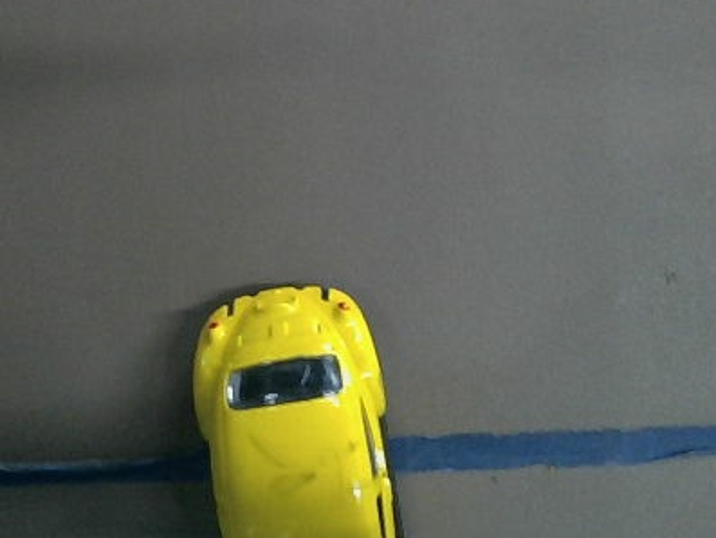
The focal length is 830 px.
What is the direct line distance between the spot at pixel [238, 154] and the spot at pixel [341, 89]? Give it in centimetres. It comes to 3.3 centimeters.
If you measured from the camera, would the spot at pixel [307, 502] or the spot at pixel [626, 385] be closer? The spot at pixel [307, 502] is closer to the camera.
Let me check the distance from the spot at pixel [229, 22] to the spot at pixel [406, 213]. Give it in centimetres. My estimate is 7.1 centimeters.
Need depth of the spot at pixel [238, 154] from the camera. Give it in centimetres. About 22.5 centimeters from the camera.
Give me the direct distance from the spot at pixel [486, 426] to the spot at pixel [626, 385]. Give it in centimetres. It's about 4.0 centimeters.
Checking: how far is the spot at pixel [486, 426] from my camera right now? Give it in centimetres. It's 22.8 centimeters away.
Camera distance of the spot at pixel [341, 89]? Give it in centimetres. Estimated at 22.6 centimeters.
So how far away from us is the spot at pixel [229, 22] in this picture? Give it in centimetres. I'd say 22.5 centimeters.
